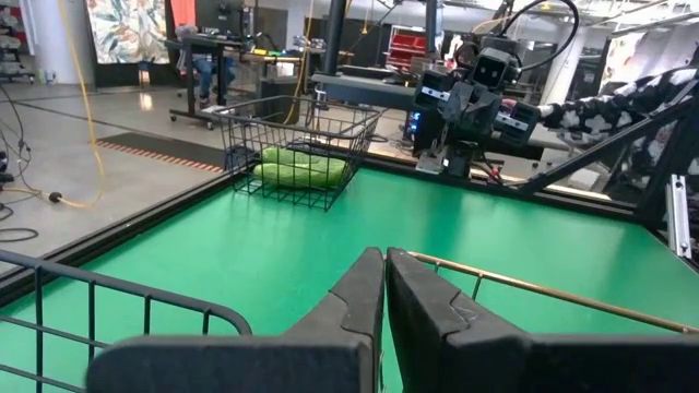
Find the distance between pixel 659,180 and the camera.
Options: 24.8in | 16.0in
24.8in
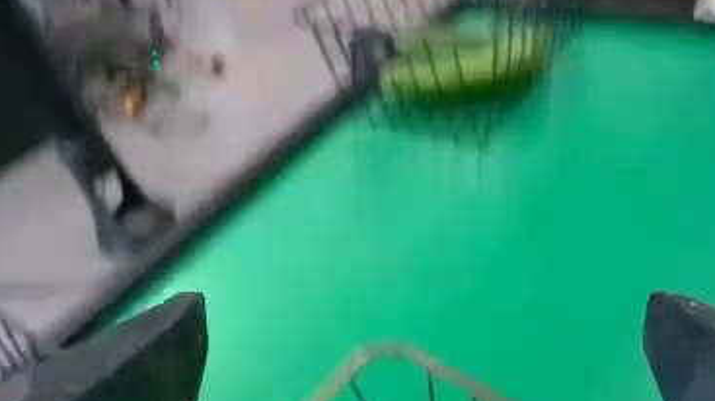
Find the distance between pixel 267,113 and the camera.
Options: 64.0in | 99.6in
99.6in
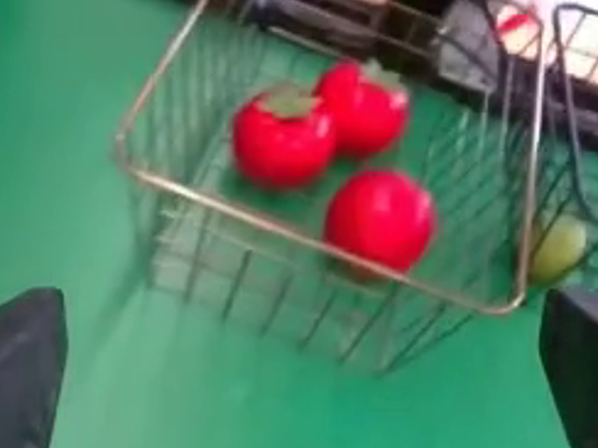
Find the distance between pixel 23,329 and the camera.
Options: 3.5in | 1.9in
3.5in
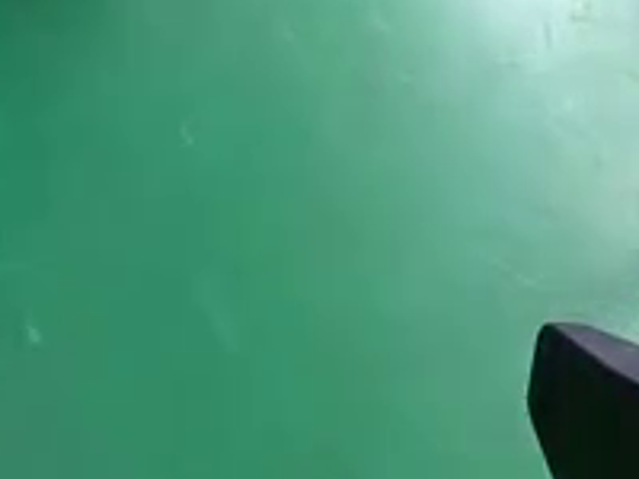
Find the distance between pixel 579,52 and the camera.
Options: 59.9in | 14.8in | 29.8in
14.8in
